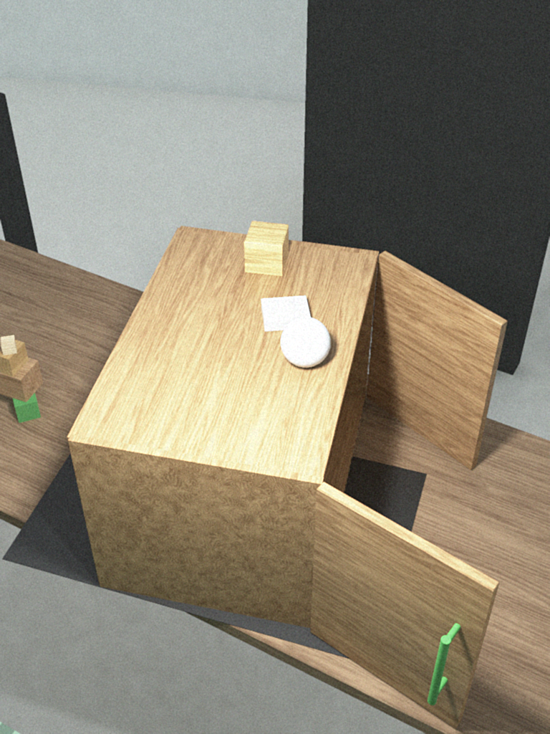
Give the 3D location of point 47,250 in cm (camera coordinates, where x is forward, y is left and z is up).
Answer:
(343.8, 82.9, 42.4)

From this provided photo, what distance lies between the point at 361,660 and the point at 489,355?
47.1cm

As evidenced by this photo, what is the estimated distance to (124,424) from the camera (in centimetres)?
119.1

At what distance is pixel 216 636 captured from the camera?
2.274m

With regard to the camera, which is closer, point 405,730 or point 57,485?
point 57,485

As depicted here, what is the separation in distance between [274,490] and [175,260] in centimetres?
46.0

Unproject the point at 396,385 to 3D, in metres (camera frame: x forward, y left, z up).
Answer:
(1.587, -0.204, -0.032)

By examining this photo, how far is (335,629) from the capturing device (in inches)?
50.21

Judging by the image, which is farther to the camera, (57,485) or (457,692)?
(57,485)

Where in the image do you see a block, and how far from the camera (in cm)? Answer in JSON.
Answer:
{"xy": [13, 360], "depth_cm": 157.0}

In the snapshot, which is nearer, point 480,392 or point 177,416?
point 177,416

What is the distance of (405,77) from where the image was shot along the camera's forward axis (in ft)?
8.232

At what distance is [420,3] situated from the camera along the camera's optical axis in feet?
7.763

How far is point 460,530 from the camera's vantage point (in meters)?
1.459

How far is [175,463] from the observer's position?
1.154m

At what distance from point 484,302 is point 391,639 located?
1781 mm

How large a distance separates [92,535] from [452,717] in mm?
534

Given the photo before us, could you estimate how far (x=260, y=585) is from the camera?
1.290 m
